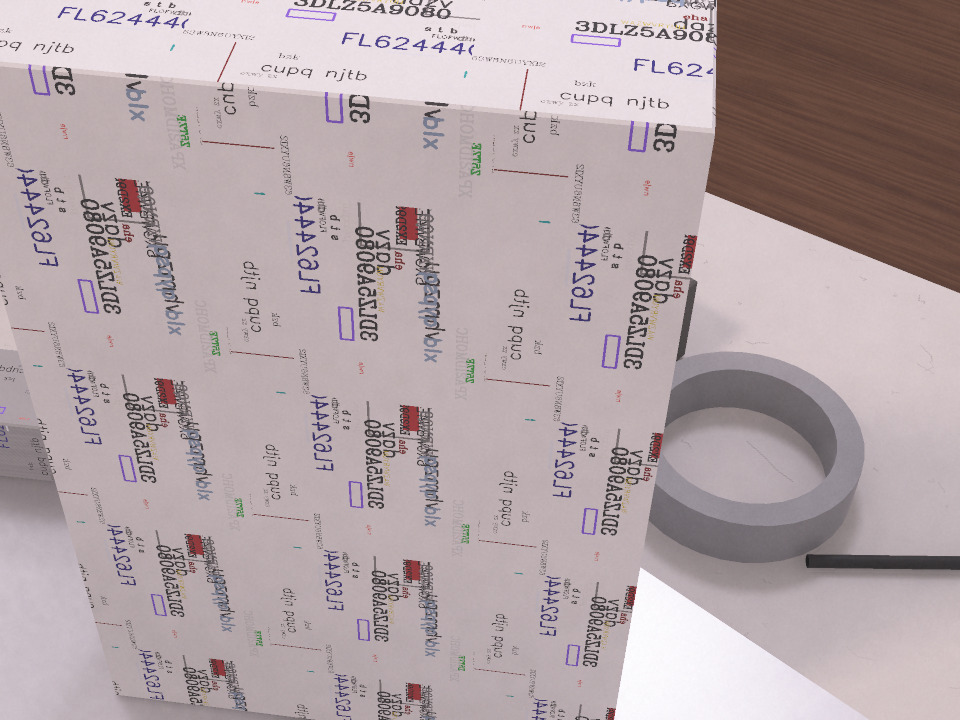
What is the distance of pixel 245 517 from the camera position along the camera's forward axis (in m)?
0.437

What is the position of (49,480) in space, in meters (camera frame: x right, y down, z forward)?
(-0.181, 0.051, 0.593)

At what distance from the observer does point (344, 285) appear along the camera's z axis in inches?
14.32

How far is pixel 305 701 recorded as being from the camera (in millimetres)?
508

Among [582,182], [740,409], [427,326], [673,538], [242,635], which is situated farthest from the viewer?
[740,409]

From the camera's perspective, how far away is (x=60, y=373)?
0.401 metres

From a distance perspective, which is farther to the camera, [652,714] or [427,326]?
[652,714]

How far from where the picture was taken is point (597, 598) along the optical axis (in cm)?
44.3

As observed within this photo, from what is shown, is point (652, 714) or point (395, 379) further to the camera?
point (652, 714)

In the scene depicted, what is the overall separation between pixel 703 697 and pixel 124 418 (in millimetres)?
246

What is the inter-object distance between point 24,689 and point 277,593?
12.7 cm

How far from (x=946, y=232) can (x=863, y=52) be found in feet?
1.303

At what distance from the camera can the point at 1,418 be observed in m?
0.573

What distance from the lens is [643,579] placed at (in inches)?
22.28

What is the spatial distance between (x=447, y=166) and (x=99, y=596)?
0.743ft

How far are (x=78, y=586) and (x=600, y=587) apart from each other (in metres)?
0.229

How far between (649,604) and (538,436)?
0.611ft

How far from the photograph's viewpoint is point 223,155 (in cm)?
33.9

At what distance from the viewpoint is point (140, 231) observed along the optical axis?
1.180 ft

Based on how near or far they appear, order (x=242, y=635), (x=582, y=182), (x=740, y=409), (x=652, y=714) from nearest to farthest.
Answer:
(x=582, y=182), (x=242, y=635), (x=652, y=714), (x=740, y=409)

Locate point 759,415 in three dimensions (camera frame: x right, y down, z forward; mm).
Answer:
(125, 25, 633)

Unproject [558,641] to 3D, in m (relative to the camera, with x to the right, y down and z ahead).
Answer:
(0.026, 0.092, 0.462)
